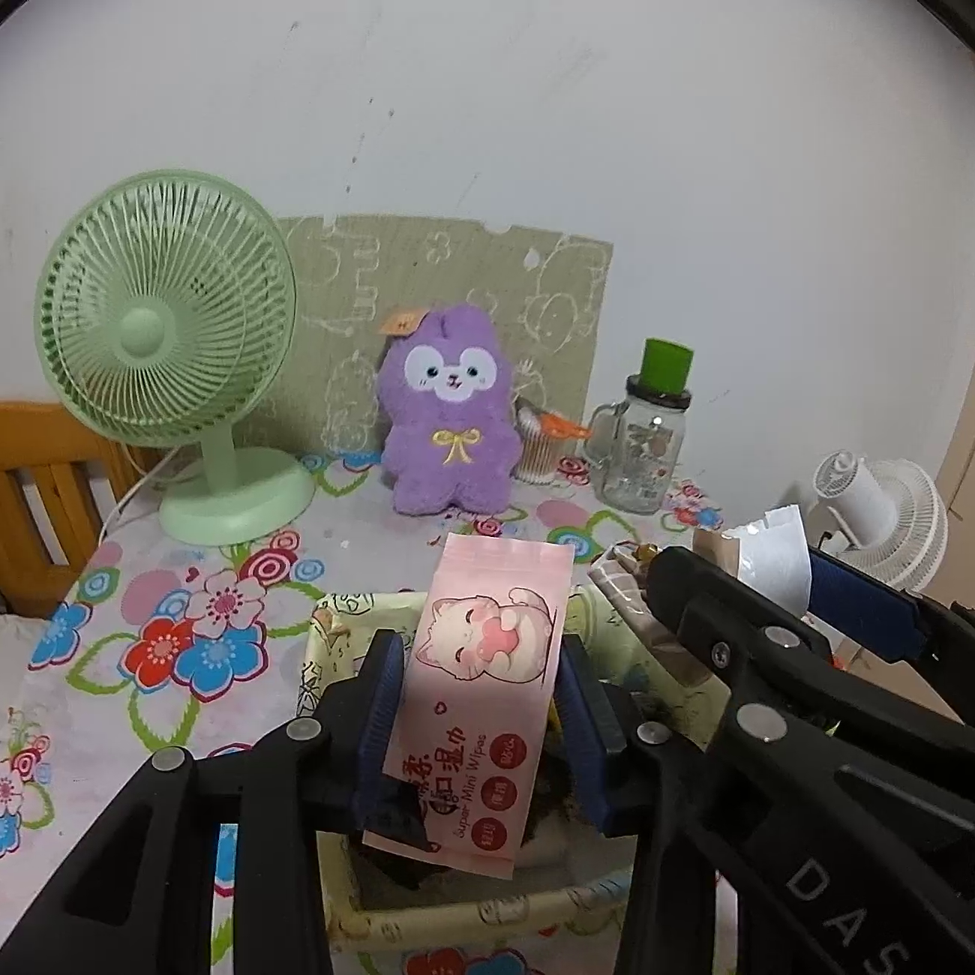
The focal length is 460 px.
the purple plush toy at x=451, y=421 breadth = 13 cm
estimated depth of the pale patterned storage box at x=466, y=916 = 10 cm
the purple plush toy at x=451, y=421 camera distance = 42 cm
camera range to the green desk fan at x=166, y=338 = 24 cm
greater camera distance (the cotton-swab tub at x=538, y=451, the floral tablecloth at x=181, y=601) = The cotton-swab tub
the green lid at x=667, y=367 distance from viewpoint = 41 cm
